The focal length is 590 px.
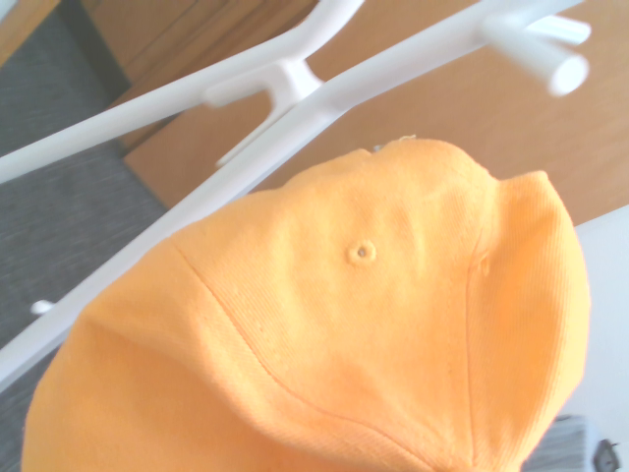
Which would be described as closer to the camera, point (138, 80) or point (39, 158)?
point (39, 158)

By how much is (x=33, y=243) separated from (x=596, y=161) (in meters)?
1.378

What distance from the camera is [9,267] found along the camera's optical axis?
4.566ft

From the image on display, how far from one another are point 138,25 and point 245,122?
0.408 m

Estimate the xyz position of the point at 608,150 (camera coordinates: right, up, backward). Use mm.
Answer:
(698, 190, -1434)

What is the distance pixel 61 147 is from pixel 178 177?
1.361 meters

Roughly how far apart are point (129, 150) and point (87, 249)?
1.116 feet

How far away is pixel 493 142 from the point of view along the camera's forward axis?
4.973ft

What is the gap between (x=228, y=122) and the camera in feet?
5.322

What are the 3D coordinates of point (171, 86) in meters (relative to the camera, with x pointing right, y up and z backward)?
(-0.090, 0.090, -0.374)

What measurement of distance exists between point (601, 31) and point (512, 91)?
22.4 centimetres

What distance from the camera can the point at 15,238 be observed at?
142.7cm

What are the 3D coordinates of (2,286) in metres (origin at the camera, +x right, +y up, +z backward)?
(-0.709, -0.127, -1.363)

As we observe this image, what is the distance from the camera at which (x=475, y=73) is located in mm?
1455

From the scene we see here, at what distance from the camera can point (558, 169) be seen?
1.496 m

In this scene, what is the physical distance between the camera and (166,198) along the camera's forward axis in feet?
5.923

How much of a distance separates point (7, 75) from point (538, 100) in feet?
4.337

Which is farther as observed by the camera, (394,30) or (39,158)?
(394,30)

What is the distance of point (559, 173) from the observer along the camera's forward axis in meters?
1.500

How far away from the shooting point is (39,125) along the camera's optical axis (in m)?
1.558

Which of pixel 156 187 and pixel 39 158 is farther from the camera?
pixel 156 187
